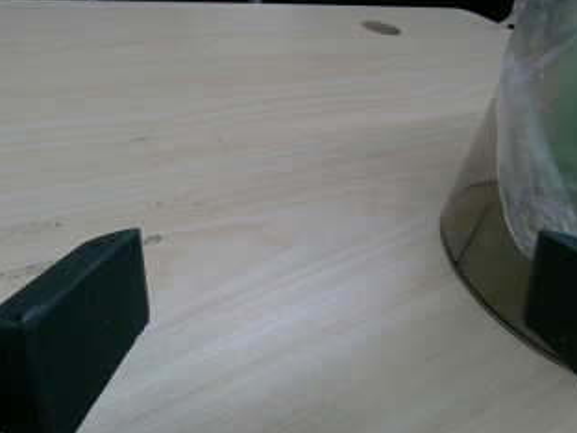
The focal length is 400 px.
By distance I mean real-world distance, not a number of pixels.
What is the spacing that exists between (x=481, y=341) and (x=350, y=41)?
35.6 cm

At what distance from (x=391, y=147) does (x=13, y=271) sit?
0.23 m

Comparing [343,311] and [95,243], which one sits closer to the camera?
[95,243]

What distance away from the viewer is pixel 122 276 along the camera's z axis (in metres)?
0.08

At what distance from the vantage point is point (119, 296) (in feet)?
0.26

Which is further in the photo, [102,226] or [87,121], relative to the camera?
[87,121]

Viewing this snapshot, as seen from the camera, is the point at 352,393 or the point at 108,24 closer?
the point at 352,393

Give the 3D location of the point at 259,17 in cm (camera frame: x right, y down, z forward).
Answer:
(-3.1, -21.9, 44.1)

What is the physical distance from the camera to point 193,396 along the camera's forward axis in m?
0.14

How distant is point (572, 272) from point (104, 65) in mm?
317

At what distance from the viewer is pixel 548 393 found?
0.15m

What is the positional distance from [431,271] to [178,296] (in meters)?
0.12

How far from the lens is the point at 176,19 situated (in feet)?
1.29

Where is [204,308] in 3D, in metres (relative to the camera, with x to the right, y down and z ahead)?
(-0.033, 0.037, 0.161)

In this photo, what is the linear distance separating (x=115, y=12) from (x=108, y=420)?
37.6 centimetres

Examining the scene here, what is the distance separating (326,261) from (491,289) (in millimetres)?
75

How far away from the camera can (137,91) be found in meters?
0.28

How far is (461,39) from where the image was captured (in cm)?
50.3

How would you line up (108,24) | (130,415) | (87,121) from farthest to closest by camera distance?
(108,24), (87,121), (130,415)

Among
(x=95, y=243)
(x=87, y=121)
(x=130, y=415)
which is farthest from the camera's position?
(x=87, y=121)

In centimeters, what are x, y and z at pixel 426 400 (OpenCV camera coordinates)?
(5.1, 6.8, 14.6)

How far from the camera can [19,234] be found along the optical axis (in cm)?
17.4

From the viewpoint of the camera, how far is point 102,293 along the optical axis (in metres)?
0.07
